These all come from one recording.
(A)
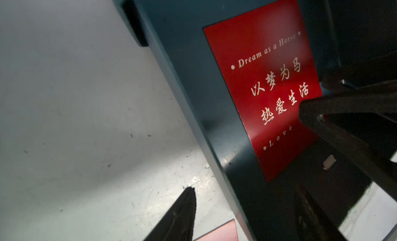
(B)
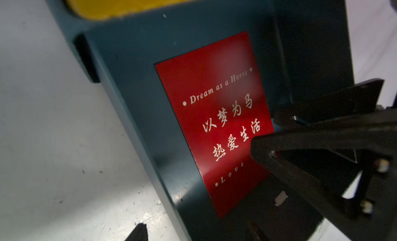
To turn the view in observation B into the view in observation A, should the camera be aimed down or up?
down
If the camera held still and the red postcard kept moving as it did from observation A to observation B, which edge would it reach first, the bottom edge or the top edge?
the bottom edge
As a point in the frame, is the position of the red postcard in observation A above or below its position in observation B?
above
